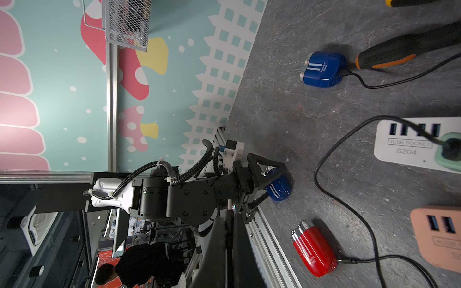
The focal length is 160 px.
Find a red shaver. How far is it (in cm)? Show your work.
Pixel: (314, 250)
Opposite edges: (300, 256), (325, 240)
Apparent size = sqrt((325 - 300)^2 + (256 - 240)^2) = 30 px
True size: about 5.0 cm
Distance from the camera = focal length * true size / apparent size = 160 * 5.0 / 30 = 26.7 cm
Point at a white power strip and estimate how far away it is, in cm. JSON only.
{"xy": [401, 147], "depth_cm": 18.1}
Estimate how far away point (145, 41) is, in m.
0.402
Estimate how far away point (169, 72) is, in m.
0.584
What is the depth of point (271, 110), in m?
0.431
